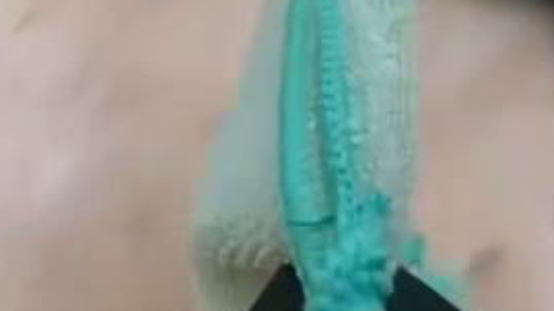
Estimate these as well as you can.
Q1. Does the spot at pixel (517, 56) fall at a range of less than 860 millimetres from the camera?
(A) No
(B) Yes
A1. (B) Yes

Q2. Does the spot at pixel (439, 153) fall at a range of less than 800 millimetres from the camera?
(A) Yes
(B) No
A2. (A) Yes

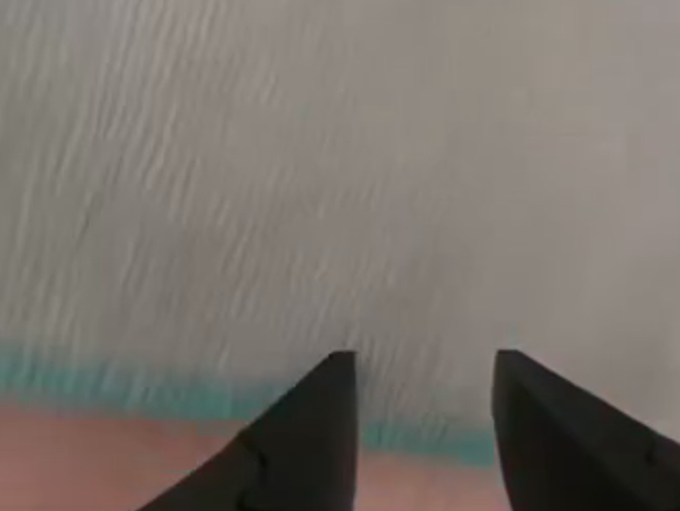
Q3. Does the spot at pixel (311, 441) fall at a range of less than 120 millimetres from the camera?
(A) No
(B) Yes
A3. (B) Yes

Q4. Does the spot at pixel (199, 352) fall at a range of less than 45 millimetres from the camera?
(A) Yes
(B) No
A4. (B) No

